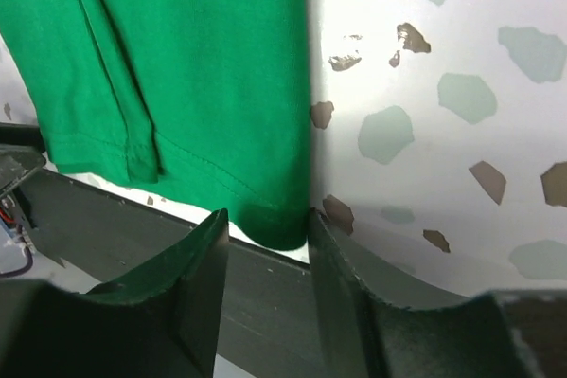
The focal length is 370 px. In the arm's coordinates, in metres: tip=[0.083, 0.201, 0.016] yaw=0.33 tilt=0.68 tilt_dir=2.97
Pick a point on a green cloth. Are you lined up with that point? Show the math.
Green cloth: at (160, 52)
Where the gripper would land if lowered vertically: (269, 218)
Gap right in the picture ≈ -0.054 m
Gap up in the picture ≈ 0.056 m
Picture right, in the arm's axes = (cos(yaw), sin(yaw)) = (cos(0.33), sin(0.33)) = (0.946, 0.324)
Picture up, in the arm's axes = (-sin(yaw), cos(yaw)) = (-0.324, 0.946)
Move = gap right × picture right + gap up × picture up = -0.054 × (0.946, 0.324) + 0.056 × (-0.324, 0.946) = (-0.069, 0.035) m
New position = tip + move = (0.083, 0.201) + (-0.069, 0.035) = (0.014, 0.236) m
Length of the move = √((-0.069)² + 0.035²) = 0.077 m
Lined up (within 0.02 m)? 0.077 ≥ 0.02, so no
